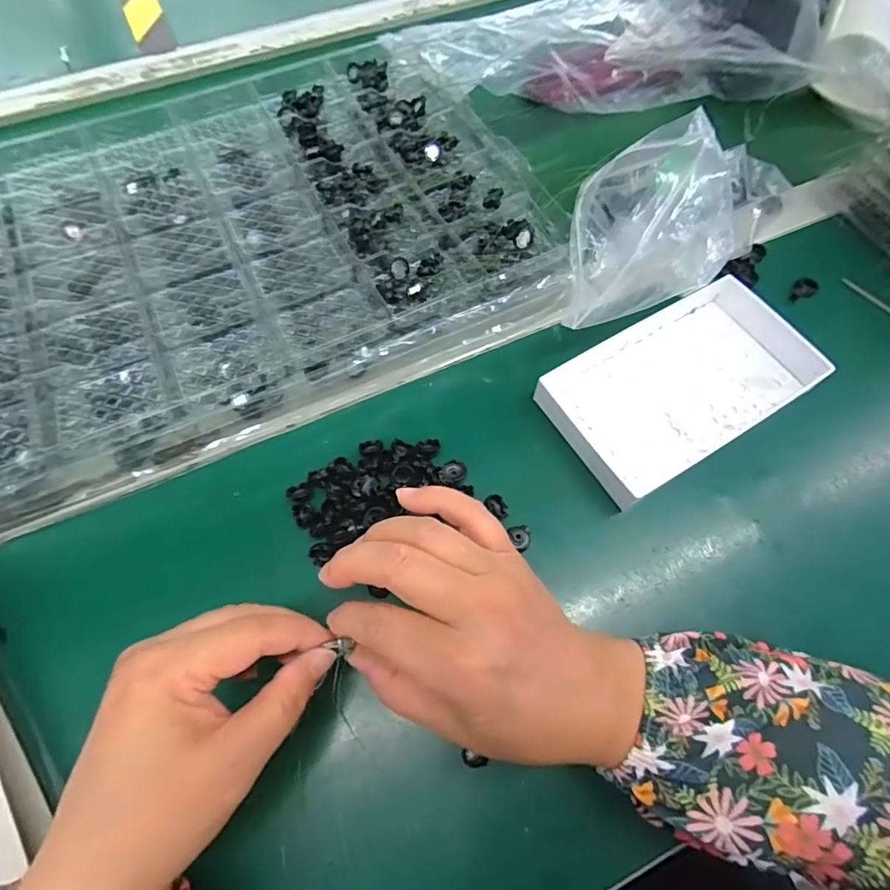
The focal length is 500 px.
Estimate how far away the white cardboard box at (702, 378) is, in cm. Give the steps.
Edge pixels: (573, 450), (780, 316)
Actual span ≈ 16.9 cm
Span in pixels = √((780 − 573)² + (450 − 316)²) = 247 px
Distance = focal length × actual span / span in pixels = 500 × 16.9 / 247 = 34.2 cm
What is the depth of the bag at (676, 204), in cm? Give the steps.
Edge pixels: (562, 325), (770, 163)
Actual span ≈ 17.1 cm
Span in pixels = √((770 − 562)² + (325 − 163)²) = 264 px
Distance = focal length × actual span / span in pixels = 500 × 17.1 / 264 = 32.4 cm
